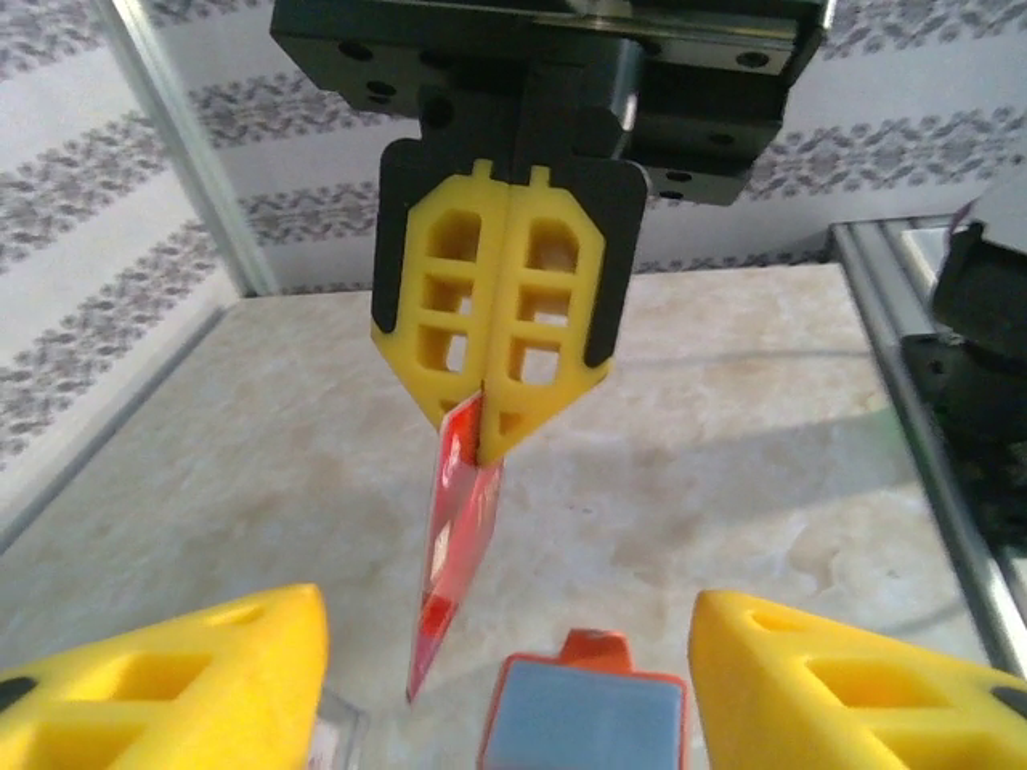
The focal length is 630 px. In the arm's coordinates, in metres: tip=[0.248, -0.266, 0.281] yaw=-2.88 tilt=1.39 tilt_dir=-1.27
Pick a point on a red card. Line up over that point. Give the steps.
Red card: pixel (458, 546)
Spot straight below the gripper: below the image
Gap right in the image ≈ -0.015 m
Gap up in the image ≈ 0.034 m
Image right, in the arm's axes = (cos(yaw), sin(yaw)) = (cos(-2.88), sin(-2.88)) = (-0.966, -0.259)
Image up, in the arm's axes = (-sin(yaw), cos(yaw)) = (0.259, -0.966)
Move = gap right × image right + gap up × image up = -0.015 × (-0.966, -0.259) + 0.034 × (0.259, -0.966) = (0.023, -0.029) m
Goal = tip + move = (0.248, -0.266) + (0.023, -0.029) = (0.271, -0.295) m
Length of the move = √(0.023² + (-0.029)²) = 0.037 m
Lined up before the move (within 0.02 m)? 0.037 ≥ 0.02, so no
